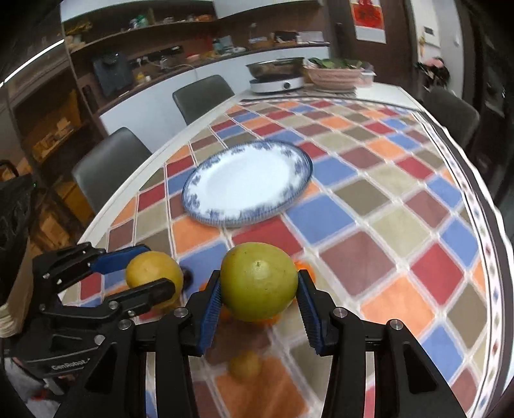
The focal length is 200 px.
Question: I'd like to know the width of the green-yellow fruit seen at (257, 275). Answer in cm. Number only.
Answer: 4.3

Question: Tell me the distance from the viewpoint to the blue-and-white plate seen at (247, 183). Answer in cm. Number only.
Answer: 31.3

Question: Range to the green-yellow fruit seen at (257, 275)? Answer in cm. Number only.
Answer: 9.9

